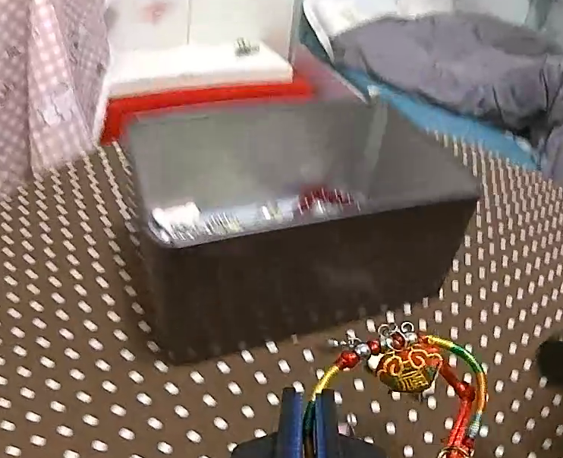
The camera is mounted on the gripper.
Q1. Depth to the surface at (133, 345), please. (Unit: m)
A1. 0.193

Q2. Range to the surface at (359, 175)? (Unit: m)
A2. 0.278

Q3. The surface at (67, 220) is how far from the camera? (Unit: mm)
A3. 255

